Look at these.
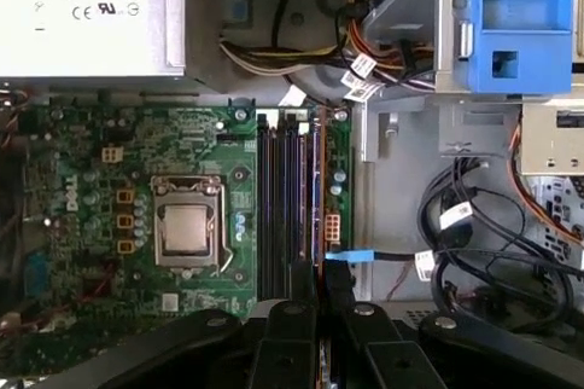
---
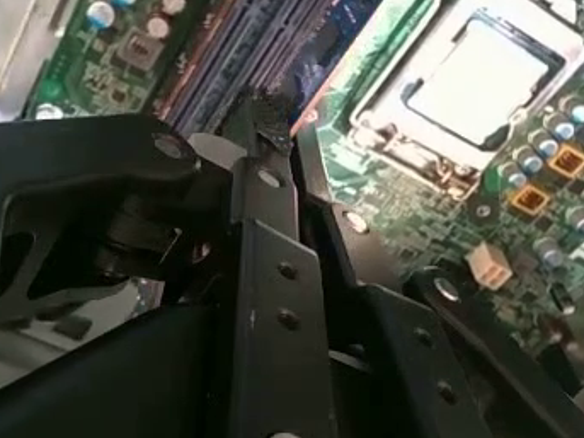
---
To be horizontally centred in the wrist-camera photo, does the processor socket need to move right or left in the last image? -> left
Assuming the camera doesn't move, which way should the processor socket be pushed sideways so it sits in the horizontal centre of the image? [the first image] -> right
